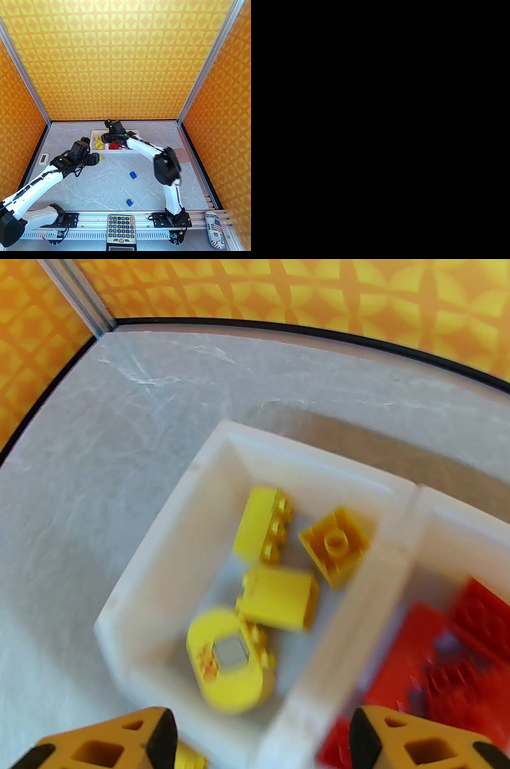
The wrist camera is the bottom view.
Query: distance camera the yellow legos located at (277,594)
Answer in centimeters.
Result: 21 centimeters
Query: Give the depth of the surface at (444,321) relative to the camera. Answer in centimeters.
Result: 26 centimeters
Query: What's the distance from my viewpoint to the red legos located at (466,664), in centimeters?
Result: 17 centimeters
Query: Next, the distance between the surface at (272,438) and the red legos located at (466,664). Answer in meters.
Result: 0.17 meters
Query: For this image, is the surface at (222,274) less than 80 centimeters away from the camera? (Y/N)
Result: Y
